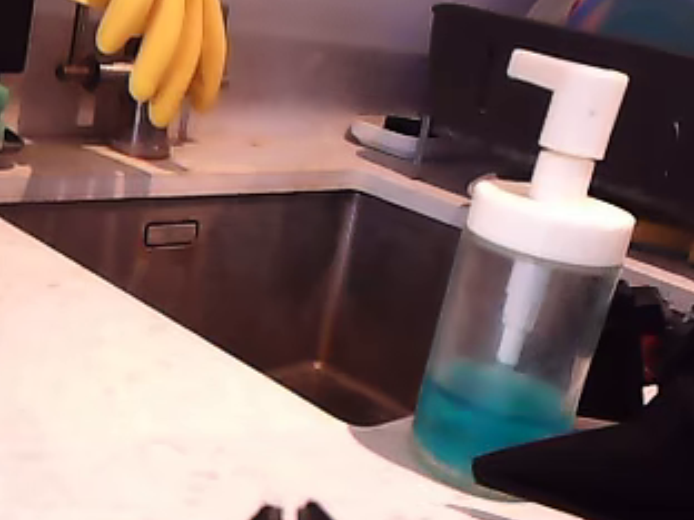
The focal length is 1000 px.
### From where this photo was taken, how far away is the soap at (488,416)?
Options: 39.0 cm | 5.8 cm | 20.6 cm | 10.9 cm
39.0 cm

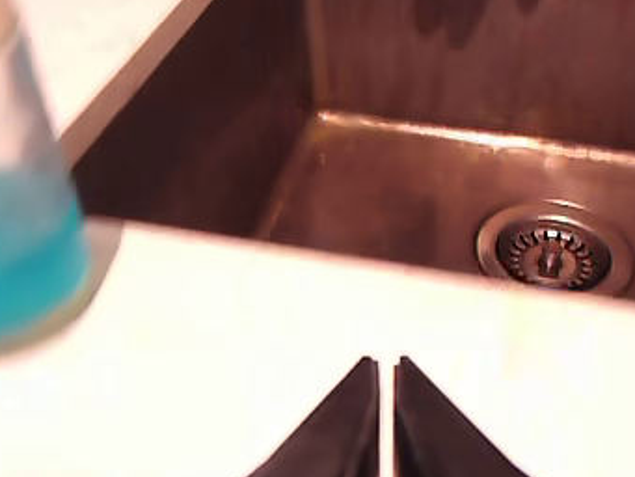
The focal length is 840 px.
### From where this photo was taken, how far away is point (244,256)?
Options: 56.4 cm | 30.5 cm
30.5 cm

